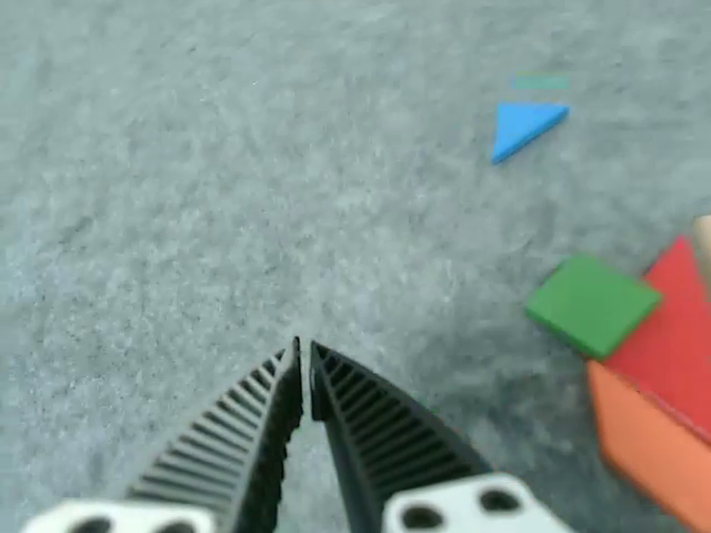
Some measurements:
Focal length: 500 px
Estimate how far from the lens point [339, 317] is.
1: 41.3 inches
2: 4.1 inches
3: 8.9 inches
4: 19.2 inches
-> 3
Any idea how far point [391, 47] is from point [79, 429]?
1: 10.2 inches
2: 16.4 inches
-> 1
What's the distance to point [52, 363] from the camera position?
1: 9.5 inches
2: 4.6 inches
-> 1
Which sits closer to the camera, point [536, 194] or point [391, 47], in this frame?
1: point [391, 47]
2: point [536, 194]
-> 2
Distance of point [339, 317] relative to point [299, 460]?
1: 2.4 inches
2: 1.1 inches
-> 1
